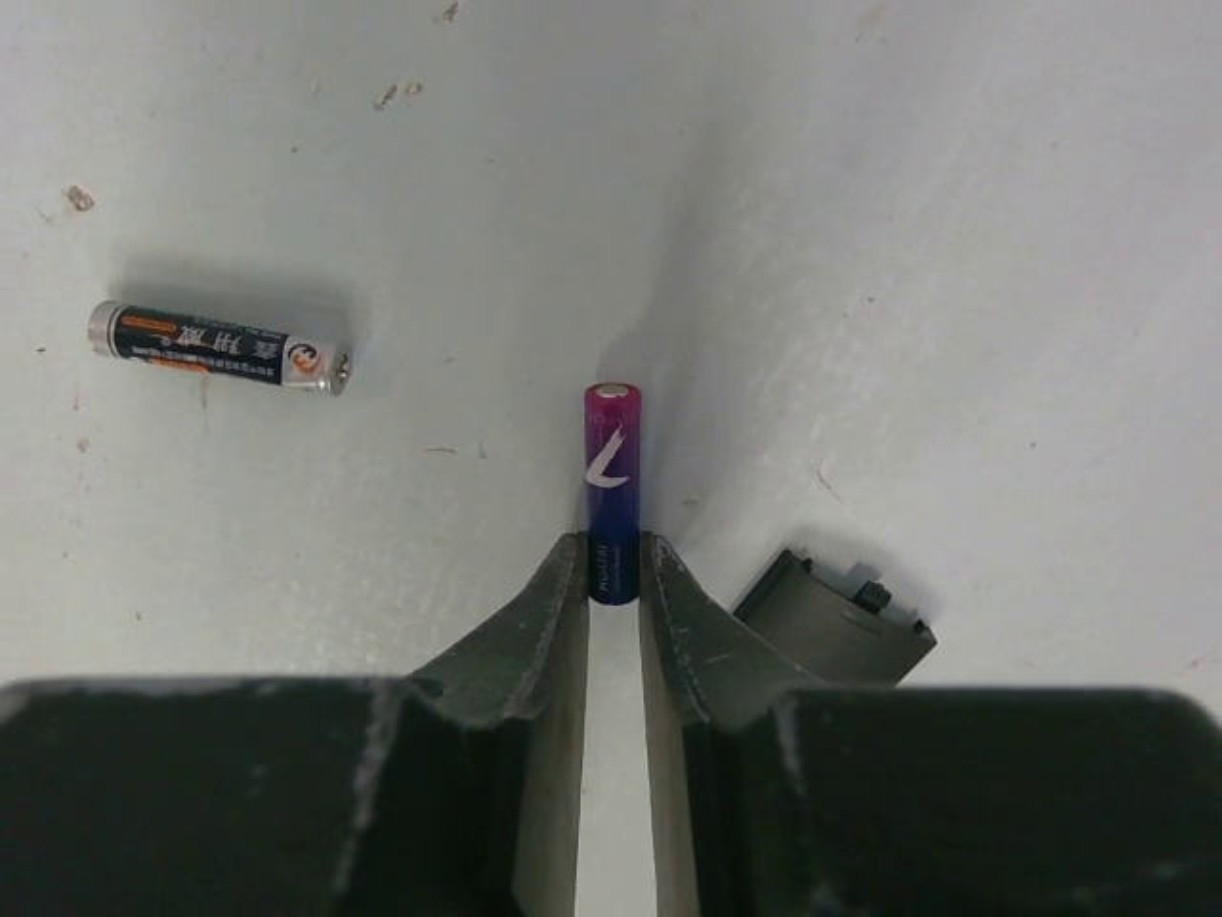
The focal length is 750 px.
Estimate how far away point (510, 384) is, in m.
0.139
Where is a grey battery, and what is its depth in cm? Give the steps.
Pixel: (128, 333)
Endpoints: (88, 325), (349, 371)
Size in the image = sqrt((349 - 88)^2 + (371 - 325)^2) = 265 px
Physical size ≈ 4.4 cm
Distance = focal length * physical size / size in the image = 750 * 4.4 / 265 = 12.5 cm
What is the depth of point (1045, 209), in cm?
12.4
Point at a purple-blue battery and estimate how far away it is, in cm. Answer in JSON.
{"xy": [613, 402], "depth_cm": 13.1}
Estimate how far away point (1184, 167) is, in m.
0.121
